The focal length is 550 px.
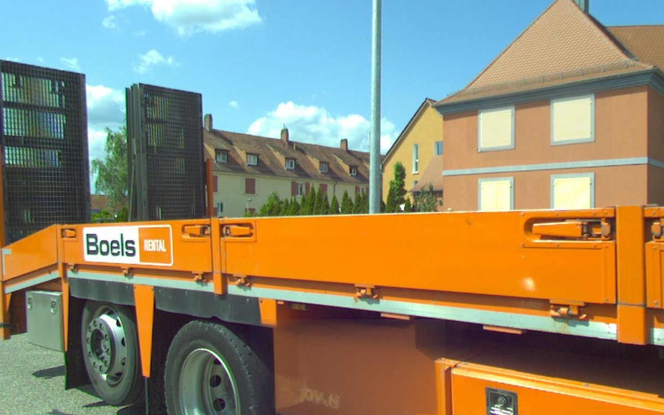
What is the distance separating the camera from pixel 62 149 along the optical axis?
6.13 m

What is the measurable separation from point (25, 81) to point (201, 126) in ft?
6.86

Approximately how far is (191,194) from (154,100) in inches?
48.5

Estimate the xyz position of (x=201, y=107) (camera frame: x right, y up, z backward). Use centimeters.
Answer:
(-173, 129, -734)

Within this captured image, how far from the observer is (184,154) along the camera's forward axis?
284 inches

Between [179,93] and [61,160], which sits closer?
[61,160]

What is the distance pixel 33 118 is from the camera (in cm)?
600

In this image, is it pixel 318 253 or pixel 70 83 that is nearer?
pixel 318 253

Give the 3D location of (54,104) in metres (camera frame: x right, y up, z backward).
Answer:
(-3.01, 1.08, -6.09)

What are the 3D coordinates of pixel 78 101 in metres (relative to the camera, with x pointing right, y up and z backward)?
(-2.83, 1.14, -6.25)

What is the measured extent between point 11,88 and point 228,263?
424cm

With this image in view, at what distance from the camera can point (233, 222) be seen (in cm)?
297

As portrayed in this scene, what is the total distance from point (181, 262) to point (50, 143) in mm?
3612

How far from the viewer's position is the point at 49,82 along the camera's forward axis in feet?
20.1

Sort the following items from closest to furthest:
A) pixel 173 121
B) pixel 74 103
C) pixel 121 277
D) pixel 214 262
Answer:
pixel 214 262 < pixel 121 277 < pixel 74 103 < pixel 173 121

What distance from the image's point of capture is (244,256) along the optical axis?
2875mm

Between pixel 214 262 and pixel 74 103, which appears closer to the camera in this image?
pixel 214 262

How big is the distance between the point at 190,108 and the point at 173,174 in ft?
2.94

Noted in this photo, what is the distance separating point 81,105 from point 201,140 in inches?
63.3

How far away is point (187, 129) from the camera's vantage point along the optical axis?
23.8 feet

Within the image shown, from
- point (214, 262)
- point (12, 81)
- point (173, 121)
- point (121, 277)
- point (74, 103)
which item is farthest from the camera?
point (173, 121)

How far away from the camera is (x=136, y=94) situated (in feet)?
22.3

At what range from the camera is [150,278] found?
3680mm
